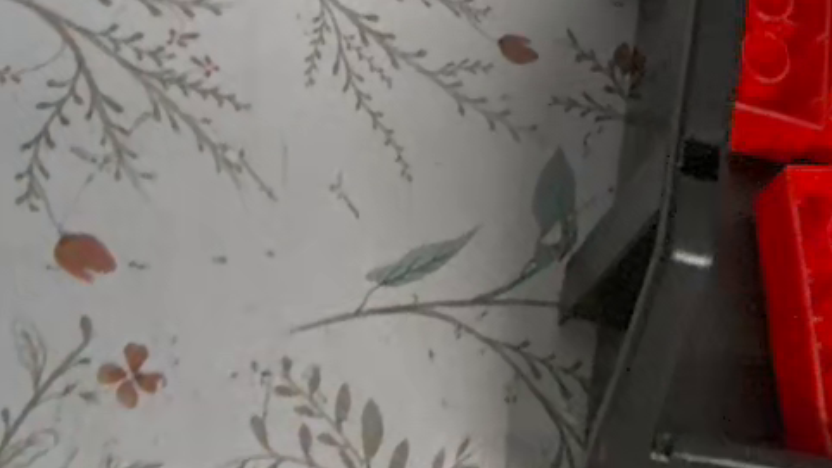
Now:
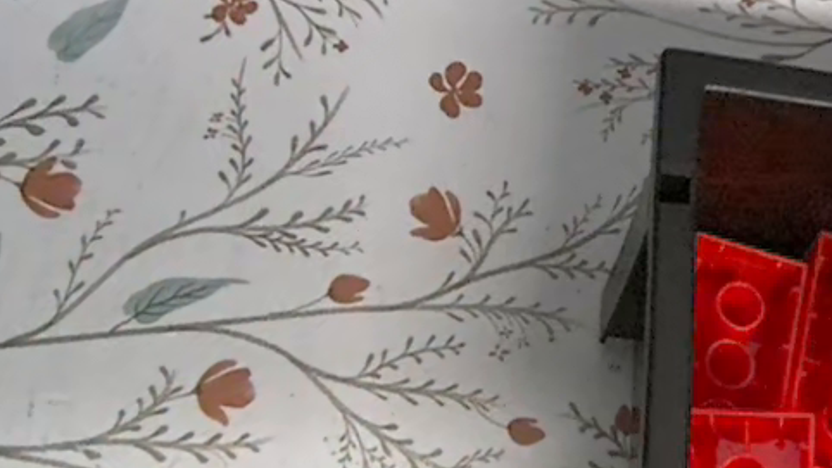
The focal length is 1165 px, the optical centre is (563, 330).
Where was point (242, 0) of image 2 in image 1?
out of view
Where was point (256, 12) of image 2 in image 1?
out of view
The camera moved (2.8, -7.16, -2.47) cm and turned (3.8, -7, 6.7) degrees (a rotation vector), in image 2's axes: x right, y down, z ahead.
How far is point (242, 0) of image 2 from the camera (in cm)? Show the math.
Same point in image 1: out of view, so can't triangulate
Depth by eye ~ 34.8 cm
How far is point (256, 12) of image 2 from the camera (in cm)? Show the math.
Same point in image 1: out of view, so can't triangulate
Depth by eye ~ 34.7 cm
